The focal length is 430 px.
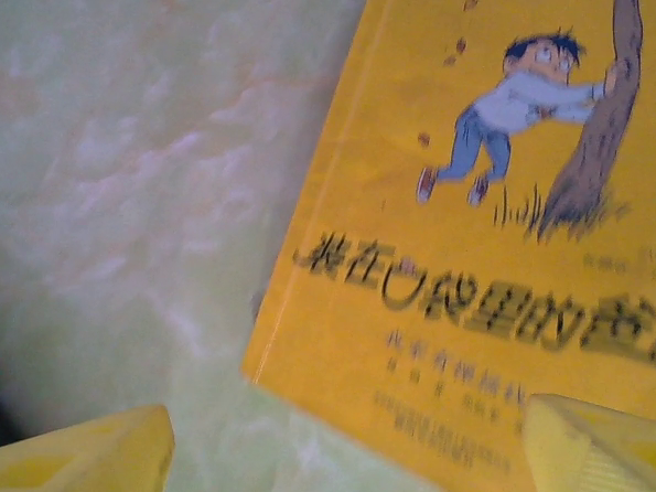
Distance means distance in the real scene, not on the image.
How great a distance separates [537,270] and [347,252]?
6.1cm

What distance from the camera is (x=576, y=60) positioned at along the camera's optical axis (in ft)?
0.405

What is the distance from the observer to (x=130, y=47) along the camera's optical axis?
0.663 feet

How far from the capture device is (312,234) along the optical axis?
0.157 m

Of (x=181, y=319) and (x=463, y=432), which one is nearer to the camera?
(x=463, y=432)

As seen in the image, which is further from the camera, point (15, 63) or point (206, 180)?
point (15, 63)

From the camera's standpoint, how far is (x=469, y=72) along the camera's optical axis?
5.36 inches

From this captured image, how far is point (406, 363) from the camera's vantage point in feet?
0.463

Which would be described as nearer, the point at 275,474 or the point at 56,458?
the point at 56,458

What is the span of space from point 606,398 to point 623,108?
8.2 cm

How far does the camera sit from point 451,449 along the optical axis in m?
0.134

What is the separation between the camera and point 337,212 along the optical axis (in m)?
0.153

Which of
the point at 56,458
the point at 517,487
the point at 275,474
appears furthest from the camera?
the point at 275,474

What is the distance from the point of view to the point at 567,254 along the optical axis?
12.3 cm

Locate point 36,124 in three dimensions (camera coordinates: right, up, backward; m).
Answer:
(-0.150, 0.063, -0.223)

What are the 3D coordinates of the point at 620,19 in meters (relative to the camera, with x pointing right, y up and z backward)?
(0.083, 0.064, -0.120)

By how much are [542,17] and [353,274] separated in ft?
0.325

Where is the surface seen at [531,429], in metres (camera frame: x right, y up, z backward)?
(0.043, -0.039, -0.088)

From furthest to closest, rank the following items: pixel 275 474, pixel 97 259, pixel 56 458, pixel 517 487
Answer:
1. pixel 97 259
2. pixel 275 474
3. pixel 517 487
4. pixel 56 458

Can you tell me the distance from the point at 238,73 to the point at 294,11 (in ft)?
0.110

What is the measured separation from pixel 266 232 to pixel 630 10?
0.454 ft

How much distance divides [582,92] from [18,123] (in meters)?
0.260

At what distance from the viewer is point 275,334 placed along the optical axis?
0.161 metres
